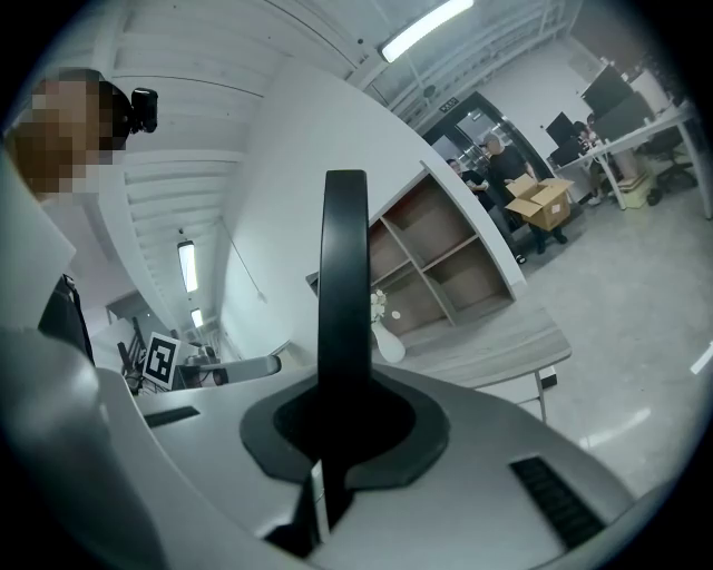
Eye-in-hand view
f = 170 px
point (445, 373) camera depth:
17 in
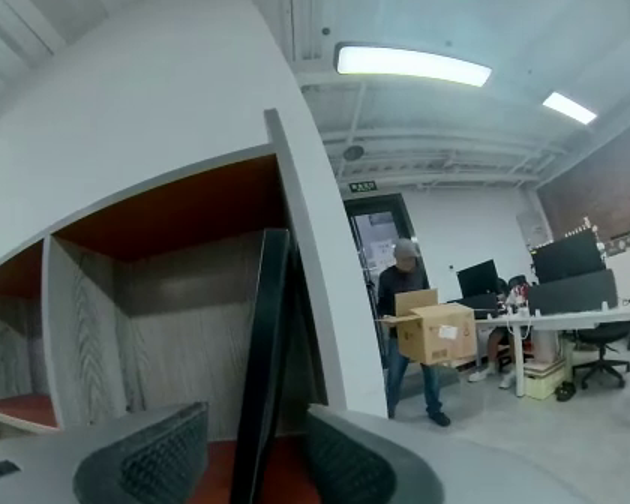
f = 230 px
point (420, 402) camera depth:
82 in
